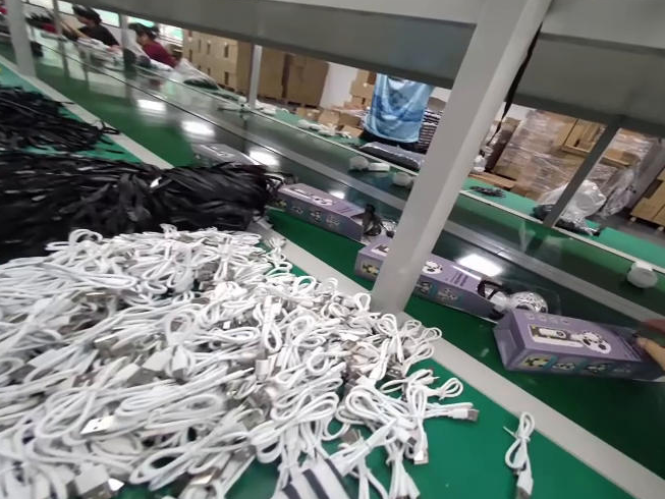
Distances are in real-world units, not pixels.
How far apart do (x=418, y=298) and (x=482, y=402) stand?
8.22 inches

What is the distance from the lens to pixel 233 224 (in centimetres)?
61.9

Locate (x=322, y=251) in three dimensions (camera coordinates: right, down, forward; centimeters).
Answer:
(-1.5, 0.5, 73.6)

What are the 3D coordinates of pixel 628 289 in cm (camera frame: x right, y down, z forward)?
(73.0, 15.1, 63.8)

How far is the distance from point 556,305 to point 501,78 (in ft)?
1.398

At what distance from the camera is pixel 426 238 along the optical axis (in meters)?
0.350

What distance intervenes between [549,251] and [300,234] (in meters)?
0.825

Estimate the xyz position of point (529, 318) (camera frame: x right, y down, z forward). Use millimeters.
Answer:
(251, 126, 379)

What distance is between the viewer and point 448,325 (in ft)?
1.651

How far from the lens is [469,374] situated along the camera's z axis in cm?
36.6

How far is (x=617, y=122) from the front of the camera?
663mm

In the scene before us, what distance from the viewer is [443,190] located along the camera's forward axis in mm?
304

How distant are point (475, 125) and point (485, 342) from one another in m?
0.428

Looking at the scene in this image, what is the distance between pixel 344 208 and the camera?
2.200 ft

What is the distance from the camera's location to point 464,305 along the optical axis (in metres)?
0.461

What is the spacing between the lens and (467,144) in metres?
0.271
